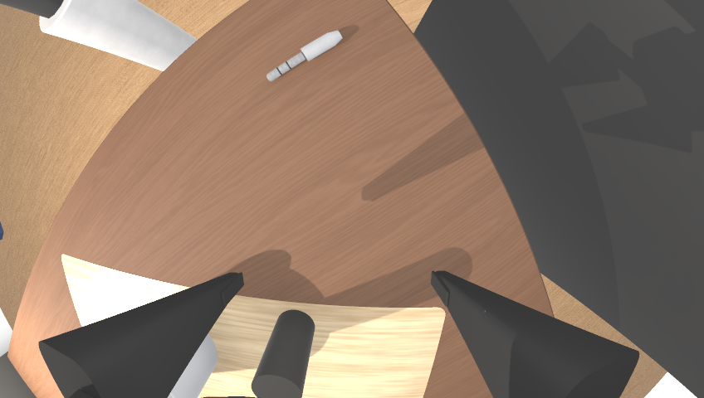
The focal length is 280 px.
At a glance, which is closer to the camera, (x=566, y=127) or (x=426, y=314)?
(x=426, y=314)

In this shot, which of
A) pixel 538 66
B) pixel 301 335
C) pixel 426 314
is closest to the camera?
pixel 301 335

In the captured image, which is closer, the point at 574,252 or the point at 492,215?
the point at 492,215

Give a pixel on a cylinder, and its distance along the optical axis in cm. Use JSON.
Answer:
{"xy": [286, 357], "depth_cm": 15.8}

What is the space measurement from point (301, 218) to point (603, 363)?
0.625ft

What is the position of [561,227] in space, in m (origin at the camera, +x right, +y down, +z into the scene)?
(0.430, 0.059, 0.472)

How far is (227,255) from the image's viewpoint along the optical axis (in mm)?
208

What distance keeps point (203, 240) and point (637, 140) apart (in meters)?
0.448

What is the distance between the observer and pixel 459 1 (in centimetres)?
35.6

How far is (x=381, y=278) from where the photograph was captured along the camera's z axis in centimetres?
21.2

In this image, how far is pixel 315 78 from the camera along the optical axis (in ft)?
0.609

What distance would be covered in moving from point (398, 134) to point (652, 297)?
0.479 metres

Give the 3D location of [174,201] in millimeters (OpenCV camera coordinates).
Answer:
(-144, 2, 201)

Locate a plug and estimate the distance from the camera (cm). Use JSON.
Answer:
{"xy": [307, 53], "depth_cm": 17.3}

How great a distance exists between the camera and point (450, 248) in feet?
0.681

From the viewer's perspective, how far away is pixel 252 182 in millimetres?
198

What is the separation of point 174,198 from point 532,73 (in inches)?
17.92

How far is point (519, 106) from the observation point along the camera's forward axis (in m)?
0.405

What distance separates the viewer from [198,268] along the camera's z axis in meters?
0.211
